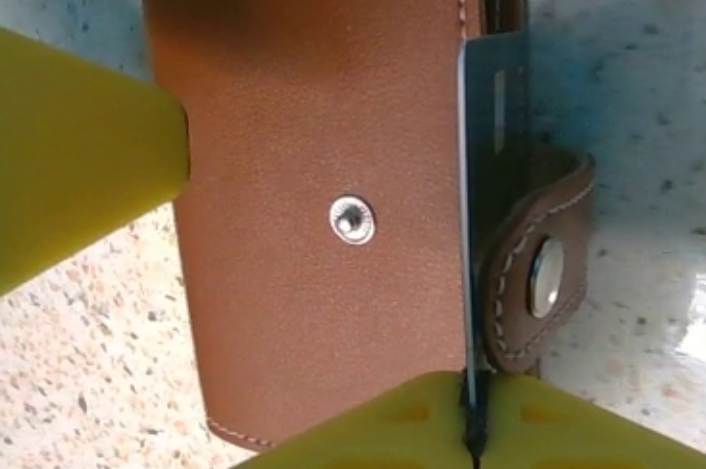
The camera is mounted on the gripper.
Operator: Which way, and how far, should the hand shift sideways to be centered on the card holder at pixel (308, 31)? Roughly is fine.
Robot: With respect to the gripper tips, the lateral displacement of the card holder at pixel (308, 31) is 3 centimeters left.
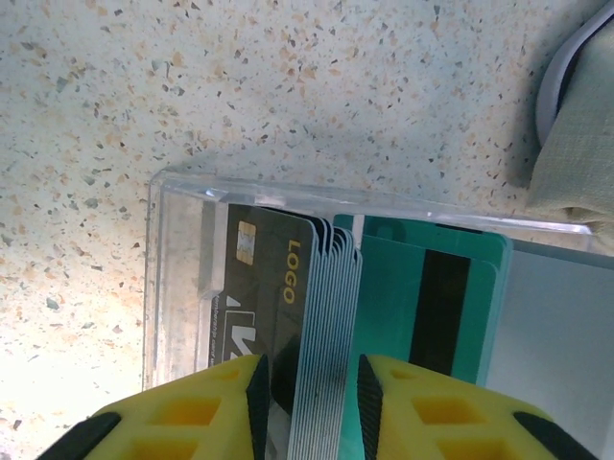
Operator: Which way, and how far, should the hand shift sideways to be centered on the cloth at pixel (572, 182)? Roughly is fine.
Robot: With respect to the gripper tips, the lateral displacement of the cloth at pixel (572, 182) is 10 centimeters right.
